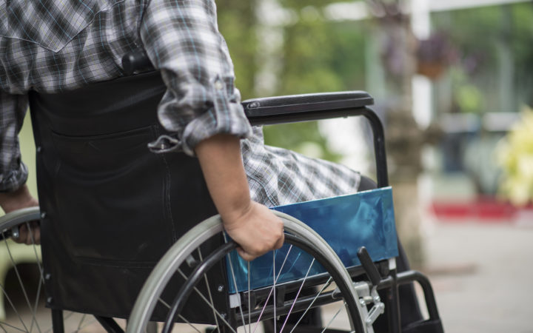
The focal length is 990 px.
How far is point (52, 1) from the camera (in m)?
1.678
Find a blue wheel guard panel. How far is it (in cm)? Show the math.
Pixel: (334, 229)
Edges: (229, 280), (393, 209)
Span in pixels = sqrt((393 - 229)**2 + (280 - 209)**2) = 179 px
Physical span ~ 33.6 cm
Distance = focal length * physical span / span in pixels = 990 * 33.6 / 179 = 185.8 cm
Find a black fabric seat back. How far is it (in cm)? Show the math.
Pixel: (109, 192)
Edges: (107, 314), (112, 81)
Span in pixels = sqrt((112 - 107)**2 + (314 - 81)**2) = 233 px
Physical span ~ 40.7 cm
Distance = focal length * physical span / span in pixels = 990 * 40.7 / 233 = 172.9 cm
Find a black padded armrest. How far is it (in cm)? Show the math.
Pixel: (304, 106)
Edges: (245, 112), (372, 100)
Span in pixels = sqrt((372 - 245)**2 + (112 - 100)**2) = 128 px
Physical span ~ 23.0 cm
Distance = focal length * physical span / span in pixels = 990 * 23.0 / 128 = 177.9 cm
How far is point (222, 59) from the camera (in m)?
1.574
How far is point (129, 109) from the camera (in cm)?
165.4
